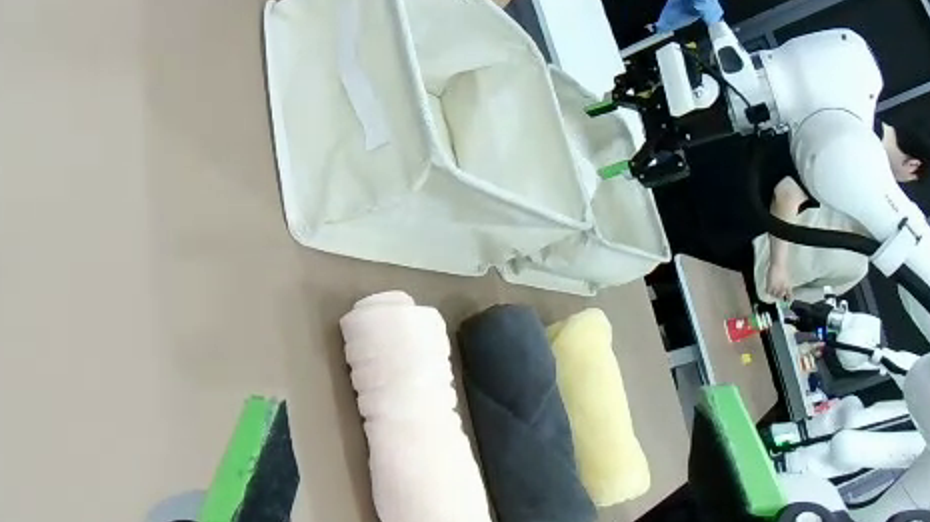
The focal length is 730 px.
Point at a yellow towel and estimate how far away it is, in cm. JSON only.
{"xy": [599, 401], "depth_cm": 73.4}
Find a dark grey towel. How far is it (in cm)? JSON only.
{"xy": [523, 419], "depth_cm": 58.3}
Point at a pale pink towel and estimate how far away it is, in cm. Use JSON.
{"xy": [419, 449], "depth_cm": 45.6}
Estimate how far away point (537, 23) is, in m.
1.345
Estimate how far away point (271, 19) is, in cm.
56.0
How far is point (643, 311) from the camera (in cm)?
116.9
